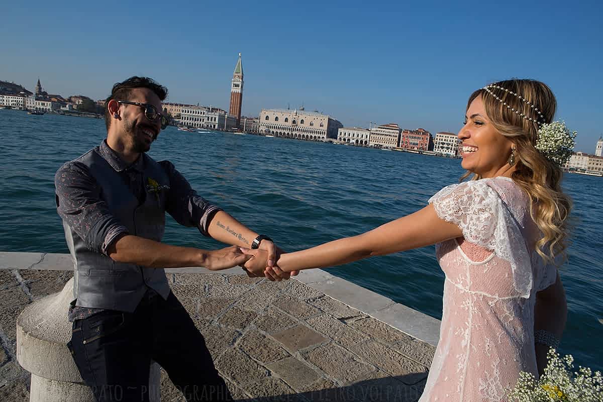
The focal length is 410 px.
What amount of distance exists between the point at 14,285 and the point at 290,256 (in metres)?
2.42

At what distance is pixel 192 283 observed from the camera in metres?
3.47

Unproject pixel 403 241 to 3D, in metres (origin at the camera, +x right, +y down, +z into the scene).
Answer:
(0.33, 0.13, 1.36)

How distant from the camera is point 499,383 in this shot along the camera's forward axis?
1234 millimetres

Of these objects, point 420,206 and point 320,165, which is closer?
point 420,206

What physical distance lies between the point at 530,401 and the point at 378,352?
176 centimetres

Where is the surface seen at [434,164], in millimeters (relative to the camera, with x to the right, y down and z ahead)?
(20392, -5666, 63594)

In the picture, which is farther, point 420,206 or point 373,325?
point 420,206

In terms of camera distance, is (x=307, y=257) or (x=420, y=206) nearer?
(x=307, y=257)

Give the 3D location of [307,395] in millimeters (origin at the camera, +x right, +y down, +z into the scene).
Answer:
(31, 1045, 2225)

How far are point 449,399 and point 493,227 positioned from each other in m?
0.56

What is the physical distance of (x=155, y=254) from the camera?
1.52 metres

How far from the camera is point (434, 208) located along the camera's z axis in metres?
1.28

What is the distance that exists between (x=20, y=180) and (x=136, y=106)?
11826 mm

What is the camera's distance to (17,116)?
202 ft

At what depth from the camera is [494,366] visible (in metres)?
1.24

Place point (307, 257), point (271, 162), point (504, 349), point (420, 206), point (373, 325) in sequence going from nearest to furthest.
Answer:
point (504, 349) → point (307, 257) → point (373, 325) → point (420, 206) → point (271, 162)

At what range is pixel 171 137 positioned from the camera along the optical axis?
53750 mm

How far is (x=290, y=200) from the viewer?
12.7m

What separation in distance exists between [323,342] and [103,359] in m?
1.60

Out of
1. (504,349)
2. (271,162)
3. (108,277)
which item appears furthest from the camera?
(271,162)

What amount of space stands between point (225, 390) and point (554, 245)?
134cm

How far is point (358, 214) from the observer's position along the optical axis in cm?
1180
